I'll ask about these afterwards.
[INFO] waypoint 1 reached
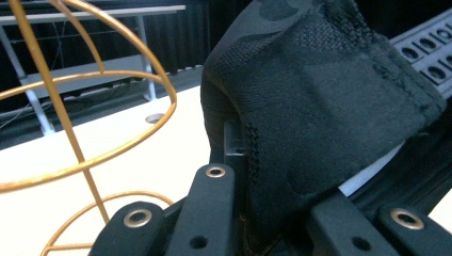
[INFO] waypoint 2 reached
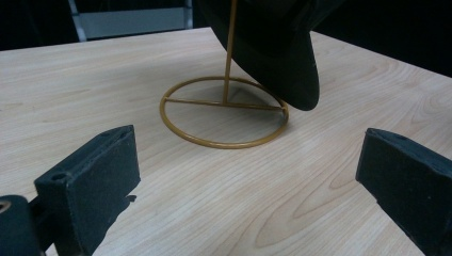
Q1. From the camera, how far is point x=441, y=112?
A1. 326 millimeters

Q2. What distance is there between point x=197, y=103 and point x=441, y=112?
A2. 342 millimeters

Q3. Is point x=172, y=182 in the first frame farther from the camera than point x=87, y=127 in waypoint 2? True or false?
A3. True

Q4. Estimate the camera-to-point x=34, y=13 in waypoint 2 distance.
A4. 1260 millimeters

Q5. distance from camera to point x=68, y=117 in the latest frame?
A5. 258 millimeters

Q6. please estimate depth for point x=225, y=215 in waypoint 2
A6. 176 millimeters

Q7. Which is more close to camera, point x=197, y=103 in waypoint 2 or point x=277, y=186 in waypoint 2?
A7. Point x=277, y=186 in waypoint 2

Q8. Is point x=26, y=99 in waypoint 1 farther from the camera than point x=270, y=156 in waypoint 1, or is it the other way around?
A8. Point x=26, y=99 in waypoint 1

